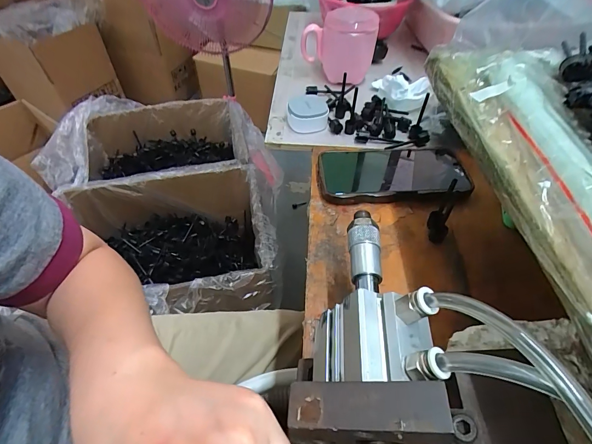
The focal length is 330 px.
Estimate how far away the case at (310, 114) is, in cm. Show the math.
Endpoints: (287, 113), (328, 113)
True span: about 5.7 cm
Apparent span = 328 - 287 = 41 px
Depth = focal length * true span / apparent span = 330 * 5.7 / 41 = 45.9 cm
